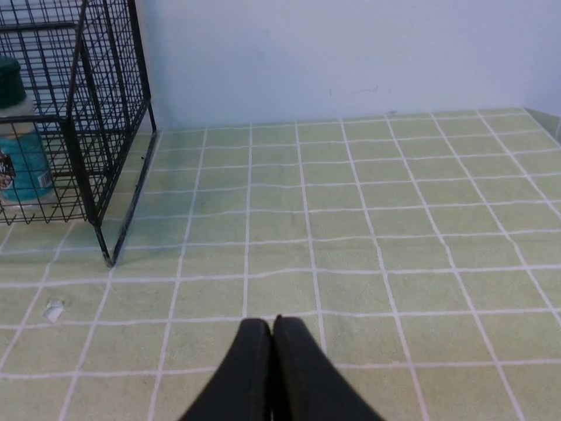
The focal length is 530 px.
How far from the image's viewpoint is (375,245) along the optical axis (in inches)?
15.72

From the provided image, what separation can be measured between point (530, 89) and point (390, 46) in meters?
0.166

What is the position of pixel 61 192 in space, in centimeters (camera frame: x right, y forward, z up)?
(-19.7, 46.9, 1.6)

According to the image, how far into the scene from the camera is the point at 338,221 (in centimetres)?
42.6

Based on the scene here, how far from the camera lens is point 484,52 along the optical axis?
560 mm

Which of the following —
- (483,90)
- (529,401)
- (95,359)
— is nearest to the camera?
(529,401)

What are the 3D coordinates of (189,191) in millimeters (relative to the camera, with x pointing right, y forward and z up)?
(-81, 471, 17)

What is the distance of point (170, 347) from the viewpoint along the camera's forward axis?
12.66 inches

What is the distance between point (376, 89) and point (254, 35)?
0.142 meters

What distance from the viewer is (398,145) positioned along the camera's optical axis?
0.531 meters

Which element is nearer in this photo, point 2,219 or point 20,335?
point 20,335

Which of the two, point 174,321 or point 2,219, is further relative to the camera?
point 2,219

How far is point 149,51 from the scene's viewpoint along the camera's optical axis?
53.4 centimetres

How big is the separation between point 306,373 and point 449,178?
417 millimetres

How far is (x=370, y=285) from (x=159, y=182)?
0.227 metres

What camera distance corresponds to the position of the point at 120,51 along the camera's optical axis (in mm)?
470

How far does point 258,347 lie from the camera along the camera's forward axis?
0.098 m

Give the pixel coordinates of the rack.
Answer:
(79, 147)
